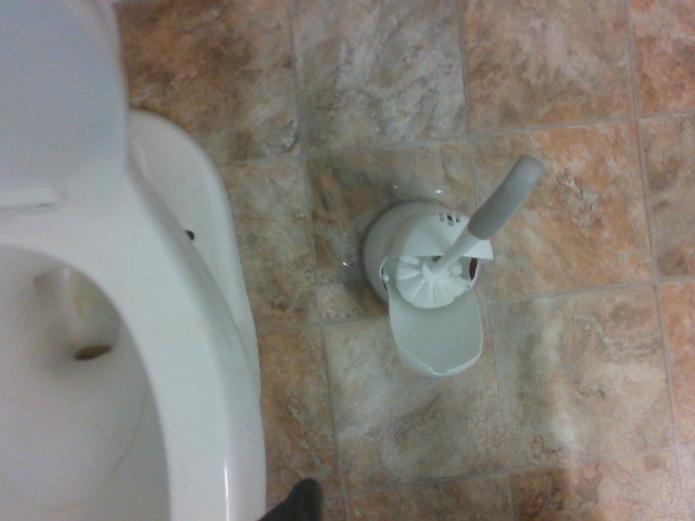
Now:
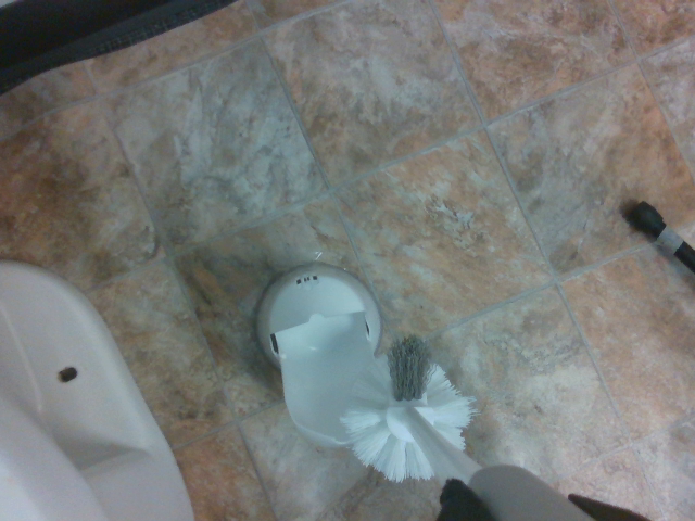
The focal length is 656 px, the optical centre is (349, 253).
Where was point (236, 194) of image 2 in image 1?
[382, 115]
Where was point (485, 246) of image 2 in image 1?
[600, 231]
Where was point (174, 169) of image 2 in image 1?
[329, 73]
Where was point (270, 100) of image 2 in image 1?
[439, 31]
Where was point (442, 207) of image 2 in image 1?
[571, 183]
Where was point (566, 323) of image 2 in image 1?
[652, 324]
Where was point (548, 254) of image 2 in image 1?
[657, 255]
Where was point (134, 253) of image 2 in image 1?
[273, 142]
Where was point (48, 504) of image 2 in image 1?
[229, 348]
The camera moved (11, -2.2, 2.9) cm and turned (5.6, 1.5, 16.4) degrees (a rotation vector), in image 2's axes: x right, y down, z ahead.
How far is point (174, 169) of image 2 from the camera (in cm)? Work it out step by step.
Same point in image 1: (329, 73)
Lens distortion: small
Without the rotation = (329, 73) rotated by (-5.6, -1.5, -16.4) degrees = (273, 154)
Parallax in x = 273 - 174 = 99 px
Pixels from centre = 273 - 349 = -76 px
Depth = (focal length * move right - pixels from centre * move ahead) / parallax = (656 * 11 - (-76) * 2.9) / 99 = (7216 - (-220.4)) / 99 = 7436.4 / 99 = 75.1 cm
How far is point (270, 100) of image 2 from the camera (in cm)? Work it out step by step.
Same point in image 1: (439, 31)
Lens distortion: small
Without the rotation = (439, 31) rotated by (-5.6, -1.5, -16.4) degrees = (364, 87)
Parallax in x = 364 - 270 = 94 px
Pixels from centre = 364 - 349 = 15 px
Depth = (focal length * move right - pixels from centre * move ahead) / parallax = (656 * 11 - 15 * 2.9) / 94 = (7216 - 43.5) / 94 = 7172.5 / 94 = 76.3 cm
